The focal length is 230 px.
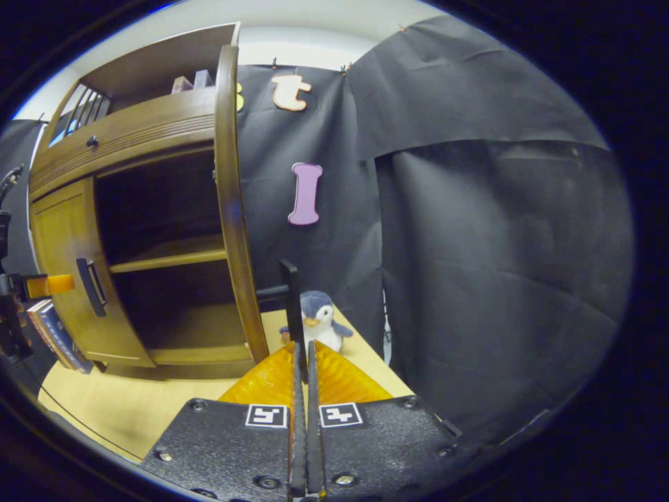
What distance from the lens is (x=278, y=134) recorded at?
826 millimetres

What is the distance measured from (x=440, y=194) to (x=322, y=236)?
21.48 inches

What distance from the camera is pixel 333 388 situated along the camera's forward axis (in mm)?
78

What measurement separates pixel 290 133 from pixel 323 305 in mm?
857

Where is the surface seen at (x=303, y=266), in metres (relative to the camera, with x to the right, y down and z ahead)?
(-0.137, 0.080, 0.992)

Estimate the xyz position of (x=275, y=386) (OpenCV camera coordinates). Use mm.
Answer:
(-23, 66, 77)

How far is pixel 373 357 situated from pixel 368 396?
401 mm

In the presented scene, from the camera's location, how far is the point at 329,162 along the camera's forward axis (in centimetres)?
98.3

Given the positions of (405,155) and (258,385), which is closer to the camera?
(258,385)

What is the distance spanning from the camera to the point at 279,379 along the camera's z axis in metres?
0.08

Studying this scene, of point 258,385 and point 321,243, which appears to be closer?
point 258,385

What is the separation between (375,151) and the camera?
0.90 metres

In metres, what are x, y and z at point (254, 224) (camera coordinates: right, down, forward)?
(-0.322, -0.126, 0.864)

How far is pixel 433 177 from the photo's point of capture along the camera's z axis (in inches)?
26.96

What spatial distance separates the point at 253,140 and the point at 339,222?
0.56m

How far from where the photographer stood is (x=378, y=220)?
106.7 cm

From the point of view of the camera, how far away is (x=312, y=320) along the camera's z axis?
38.6 centimetres

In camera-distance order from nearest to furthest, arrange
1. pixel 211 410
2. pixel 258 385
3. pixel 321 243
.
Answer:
pixel 211 410 < pixel 258 385 < pixel 321 243

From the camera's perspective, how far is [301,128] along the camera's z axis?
87.6 centimetres

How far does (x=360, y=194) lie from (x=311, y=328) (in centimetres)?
81.4

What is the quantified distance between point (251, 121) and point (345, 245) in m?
0.76

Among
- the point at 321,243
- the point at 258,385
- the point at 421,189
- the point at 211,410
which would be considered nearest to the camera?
the point at 211,410
